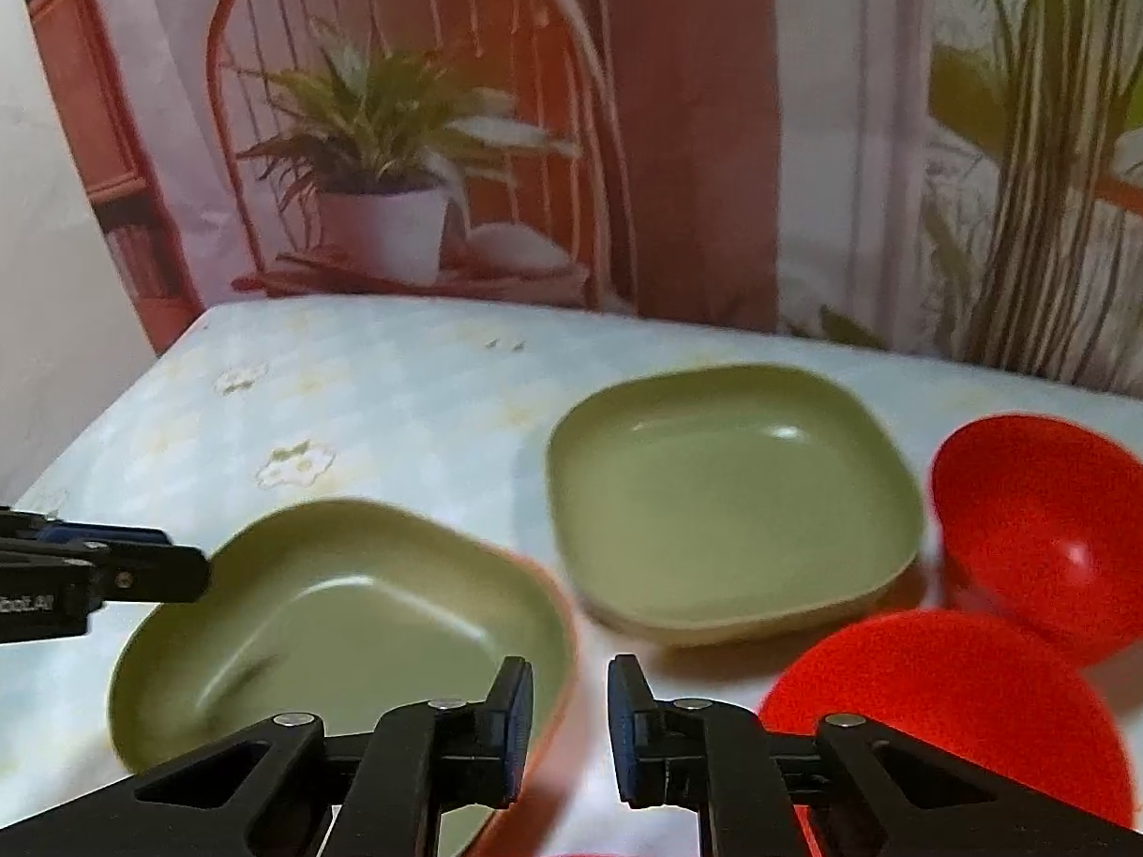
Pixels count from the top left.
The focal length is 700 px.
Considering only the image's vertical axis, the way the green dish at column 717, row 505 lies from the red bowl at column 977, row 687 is up.
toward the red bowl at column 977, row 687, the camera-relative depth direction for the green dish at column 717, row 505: closer
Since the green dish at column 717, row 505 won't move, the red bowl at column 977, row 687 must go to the left in the image to meet it.
